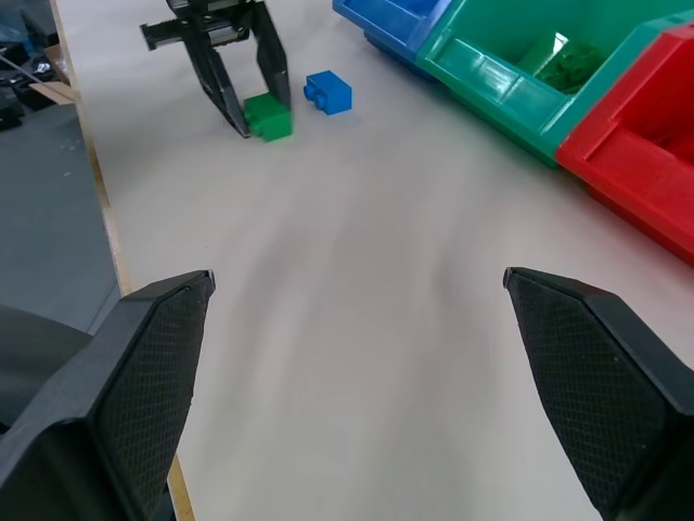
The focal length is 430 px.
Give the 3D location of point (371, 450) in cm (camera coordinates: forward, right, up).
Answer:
(14.0, 1.0, -6.4)

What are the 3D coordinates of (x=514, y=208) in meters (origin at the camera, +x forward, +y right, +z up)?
(0.217, 0.088, 0.024)

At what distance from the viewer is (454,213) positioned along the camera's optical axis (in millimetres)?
217

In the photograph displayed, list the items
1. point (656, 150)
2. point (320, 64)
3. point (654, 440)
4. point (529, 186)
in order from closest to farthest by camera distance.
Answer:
point (654, 440) → point (656, 150) → point (529, 186) → point (320, 64)

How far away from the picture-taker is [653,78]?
188 millimetres

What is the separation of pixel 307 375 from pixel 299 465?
3.2cm

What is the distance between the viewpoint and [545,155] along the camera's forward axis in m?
0.235

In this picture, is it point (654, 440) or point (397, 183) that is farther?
point (397, 183)

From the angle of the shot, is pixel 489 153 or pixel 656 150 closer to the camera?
pixel 656 150

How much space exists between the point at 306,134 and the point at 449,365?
0.559ft

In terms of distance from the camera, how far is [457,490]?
0.429 ft

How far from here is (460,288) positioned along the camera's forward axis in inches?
7.30

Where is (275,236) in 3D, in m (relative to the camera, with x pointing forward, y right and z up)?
(0.208, -0.031, 0.010)

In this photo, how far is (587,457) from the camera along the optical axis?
7.3cm

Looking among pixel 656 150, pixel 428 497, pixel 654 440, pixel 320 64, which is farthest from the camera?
pixel 320 64

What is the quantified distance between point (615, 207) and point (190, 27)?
0.819 ft

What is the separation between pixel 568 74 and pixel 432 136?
9.6 centimetres

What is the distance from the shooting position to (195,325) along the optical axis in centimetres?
8.8

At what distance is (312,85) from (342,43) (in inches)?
3.95

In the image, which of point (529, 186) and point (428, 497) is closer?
point (428, 497)

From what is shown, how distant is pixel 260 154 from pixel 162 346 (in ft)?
0.644

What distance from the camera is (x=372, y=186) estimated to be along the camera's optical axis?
233 millimetres

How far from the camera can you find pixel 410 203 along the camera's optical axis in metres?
0.223
